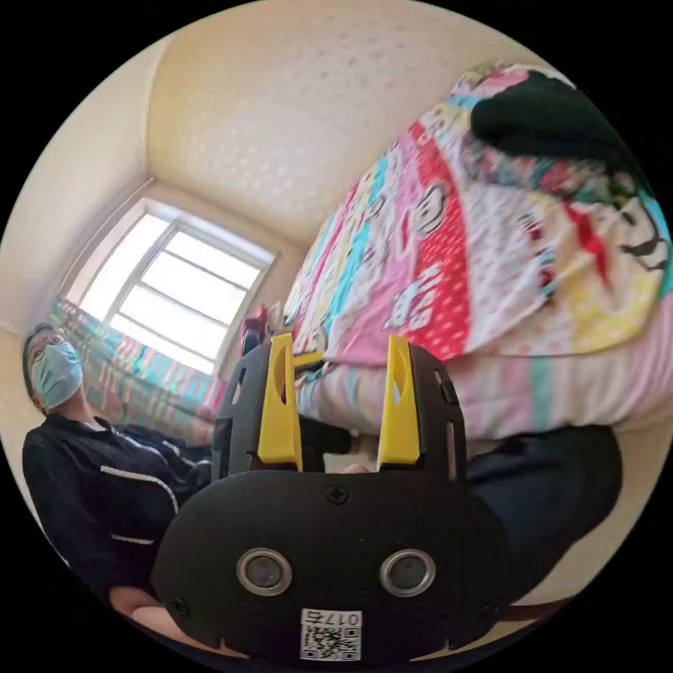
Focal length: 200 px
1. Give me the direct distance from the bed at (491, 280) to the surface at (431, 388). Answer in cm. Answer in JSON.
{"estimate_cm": 20}
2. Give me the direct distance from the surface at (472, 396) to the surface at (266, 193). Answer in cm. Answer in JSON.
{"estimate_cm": 242}
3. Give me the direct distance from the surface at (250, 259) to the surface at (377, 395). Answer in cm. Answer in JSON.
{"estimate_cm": 252}
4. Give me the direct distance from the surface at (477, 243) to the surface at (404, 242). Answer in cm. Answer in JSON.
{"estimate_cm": 21}
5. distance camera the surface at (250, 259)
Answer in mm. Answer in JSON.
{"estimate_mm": 2229}
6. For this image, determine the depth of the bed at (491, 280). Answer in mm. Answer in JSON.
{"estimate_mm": 186}
